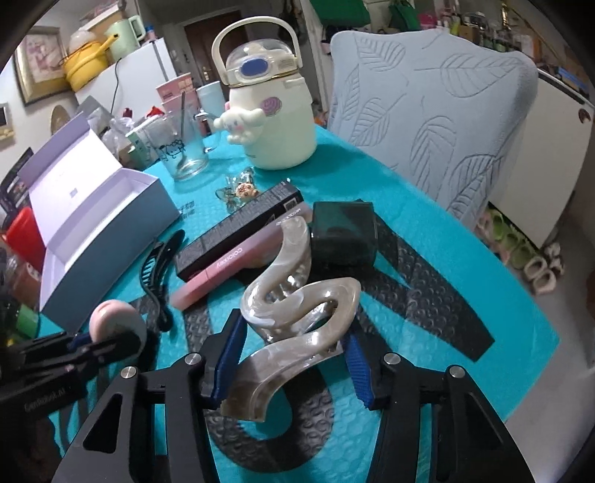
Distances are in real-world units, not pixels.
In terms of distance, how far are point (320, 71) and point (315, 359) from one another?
2083 mm

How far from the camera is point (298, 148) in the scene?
0.811 feet

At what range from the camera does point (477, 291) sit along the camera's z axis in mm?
122

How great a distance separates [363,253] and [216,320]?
11.6 centimetres

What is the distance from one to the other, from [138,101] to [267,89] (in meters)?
1.040

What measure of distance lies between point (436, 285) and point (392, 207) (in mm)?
88

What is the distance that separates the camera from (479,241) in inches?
5.74

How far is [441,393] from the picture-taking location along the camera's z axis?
0.059 m

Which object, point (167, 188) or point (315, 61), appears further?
point (315, 61)

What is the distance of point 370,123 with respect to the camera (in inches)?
14.25

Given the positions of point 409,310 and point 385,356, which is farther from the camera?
point 409,310

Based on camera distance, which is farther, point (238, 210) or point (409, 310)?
point (238, 210)

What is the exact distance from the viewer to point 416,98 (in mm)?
259

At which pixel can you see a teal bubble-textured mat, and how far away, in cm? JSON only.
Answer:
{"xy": [428, 260], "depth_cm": 15.0}

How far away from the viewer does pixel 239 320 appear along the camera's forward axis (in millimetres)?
107

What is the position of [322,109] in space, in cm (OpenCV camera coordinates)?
(26.6, -130.6, 176.3)

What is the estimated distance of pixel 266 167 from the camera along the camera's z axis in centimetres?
26.5

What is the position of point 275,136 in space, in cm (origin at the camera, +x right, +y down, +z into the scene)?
(-1.9, -12.7, 22.4)

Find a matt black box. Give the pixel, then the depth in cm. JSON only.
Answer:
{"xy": [238, 230], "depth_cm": 16.8}
